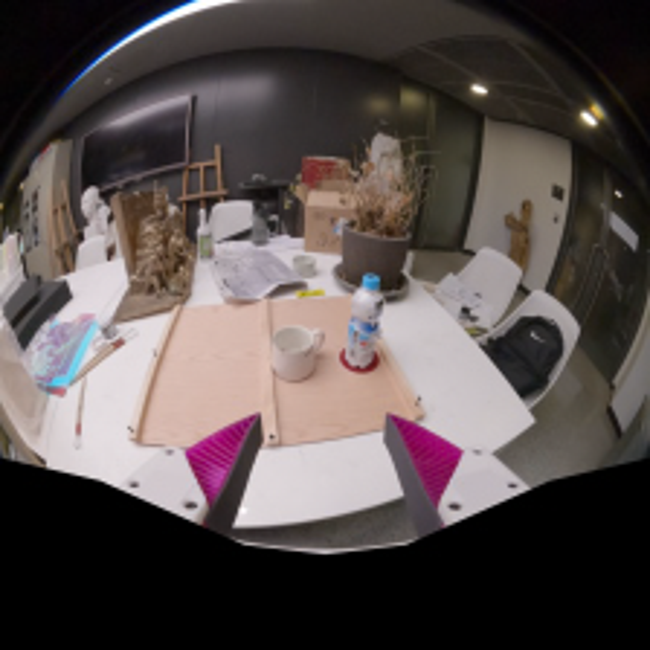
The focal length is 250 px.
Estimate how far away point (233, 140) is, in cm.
191.1
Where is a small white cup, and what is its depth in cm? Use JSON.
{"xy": [297, 352], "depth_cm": 46.6}
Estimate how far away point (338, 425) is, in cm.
43.3
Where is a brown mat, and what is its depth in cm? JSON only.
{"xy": [219, 372], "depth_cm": 50.7}
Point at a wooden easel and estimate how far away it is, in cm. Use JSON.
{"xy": [204, 181], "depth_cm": 206.7}
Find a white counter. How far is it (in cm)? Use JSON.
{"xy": [465, 378], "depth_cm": 54.2}
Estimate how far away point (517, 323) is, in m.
0.945
